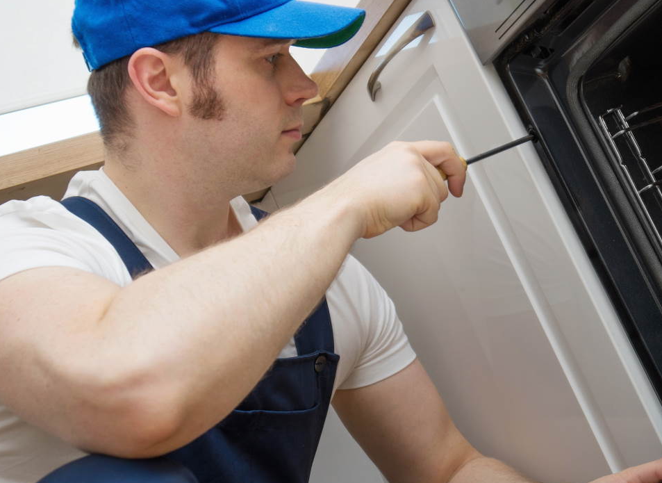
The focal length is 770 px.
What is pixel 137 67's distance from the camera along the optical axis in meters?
1.05

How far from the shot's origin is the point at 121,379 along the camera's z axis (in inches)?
24.5

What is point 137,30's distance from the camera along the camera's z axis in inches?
40.9

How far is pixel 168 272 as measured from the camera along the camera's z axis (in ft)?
2.29

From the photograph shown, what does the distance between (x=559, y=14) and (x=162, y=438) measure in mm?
581

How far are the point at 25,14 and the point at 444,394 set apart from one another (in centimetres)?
130

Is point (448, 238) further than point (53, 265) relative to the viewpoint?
Yes

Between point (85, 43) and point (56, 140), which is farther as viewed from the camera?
point (56, 140)

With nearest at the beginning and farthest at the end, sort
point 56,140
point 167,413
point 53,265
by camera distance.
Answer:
1. point 167,413
2. point 53,265
3. point 56,140

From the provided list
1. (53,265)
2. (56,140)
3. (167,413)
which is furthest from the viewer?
(56,140)

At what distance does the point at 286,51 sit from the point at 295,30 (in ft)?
0.34

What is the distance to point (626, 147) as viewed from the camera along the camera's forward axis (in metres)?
0.85

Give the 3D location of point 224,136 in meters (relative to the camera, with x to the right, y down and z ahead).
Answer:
(-0.14, -0.14, 1.06)

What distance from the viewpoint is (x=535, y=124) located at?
34.9 inches

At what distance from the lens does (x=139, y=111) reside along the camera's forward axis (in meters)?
1.10

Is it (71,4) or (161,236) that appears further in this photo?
(71,4)

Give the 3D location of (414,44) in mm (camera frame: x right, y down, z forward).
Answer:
(118, -278, 1086)

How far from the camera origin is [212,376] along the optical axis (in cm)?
65

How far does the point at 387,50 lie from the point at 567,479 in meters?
0.65

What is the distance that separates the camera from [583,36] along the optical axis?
81 cm

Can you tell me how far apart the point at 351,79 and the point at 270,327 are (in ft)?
2.36

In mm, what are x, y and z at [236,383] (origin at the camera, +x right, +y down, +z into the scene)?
(-82, 124, 671)

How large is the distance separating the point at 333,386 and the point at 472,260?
0.28m
